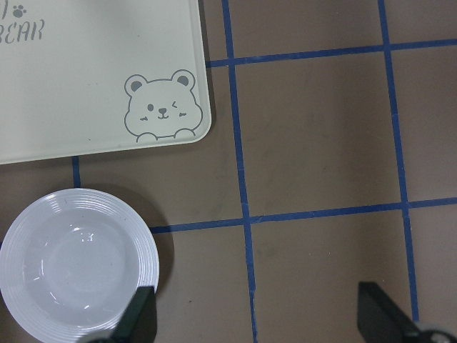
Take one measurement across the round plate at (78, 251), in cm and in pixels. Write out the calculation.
Actual size ≈ 22.2 cm
Opposite edges: (15, 319), (133, 210)
Apparent size = √((133 - 15)² + (319 - 210)²) = 161 px
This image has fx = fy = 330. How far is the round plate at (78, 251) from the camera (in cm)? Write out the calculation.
Distance = focal length × actual size / apparent size = 330 × 22.2 / 161 = 45.5 cm
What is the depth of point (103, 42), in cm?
49.4
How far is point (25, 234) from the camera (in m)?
0.46
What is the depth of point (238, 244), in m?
0.49
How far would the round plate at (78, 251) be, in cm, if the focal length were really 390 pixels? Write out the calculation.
Distance = focal length × actual size / apparent size = 390 × 22.2 / 161 = 53.8 cm
